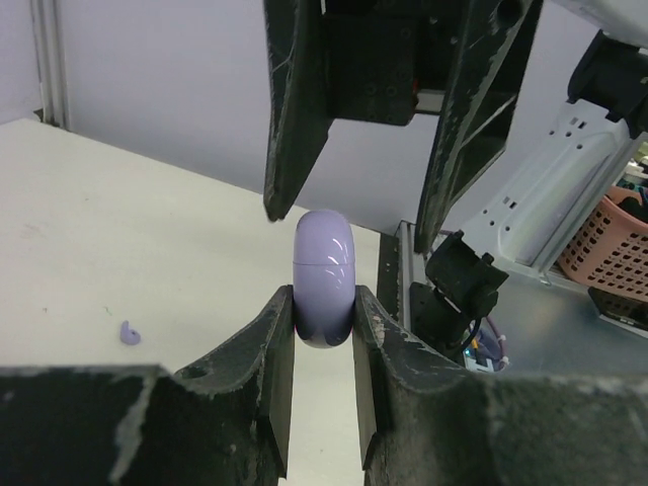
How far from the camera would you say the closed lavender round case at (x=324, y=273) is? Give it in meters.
Close to 0.119 m.
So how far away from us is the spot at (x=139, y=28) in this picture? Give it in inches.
27.0 in.
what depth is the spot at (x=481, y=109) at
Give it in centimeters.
It's about 15.3 cm away.
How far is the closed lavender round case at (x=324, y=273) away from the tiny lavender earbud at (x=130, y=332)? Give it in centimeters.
I'd say 36.3 cm.
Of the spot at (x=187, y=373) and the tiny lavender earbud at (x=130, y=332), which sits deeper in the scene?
The tiny lavender earbud at (x=130, y=332), by depth.
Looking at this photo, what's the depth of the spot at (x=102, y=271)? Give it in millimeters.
It's 476 mm away.
